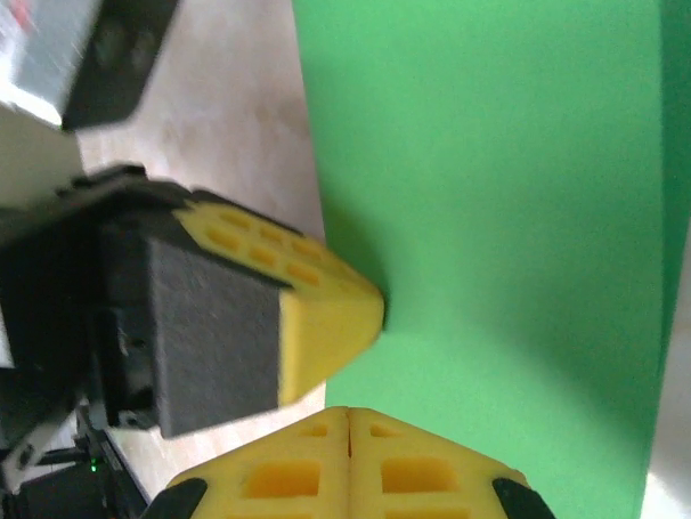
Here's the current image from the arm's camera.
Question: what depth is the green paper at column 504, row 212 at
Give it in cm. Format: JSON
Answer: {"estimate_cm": 10.9}

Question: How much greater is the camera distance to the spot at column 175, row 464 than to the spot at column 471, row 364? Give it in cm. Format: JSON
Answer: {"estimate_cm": 16.5}

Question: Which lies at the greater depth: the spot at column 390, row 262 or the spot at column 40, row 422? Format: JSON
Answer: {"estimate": "spot at column 390, row 262"}

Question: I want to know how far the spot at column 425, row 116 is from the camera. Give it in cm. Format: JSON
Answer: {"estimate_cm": 12.3}

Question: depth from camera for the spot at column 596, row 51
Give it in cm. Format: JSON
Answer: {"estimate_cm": 9.1}

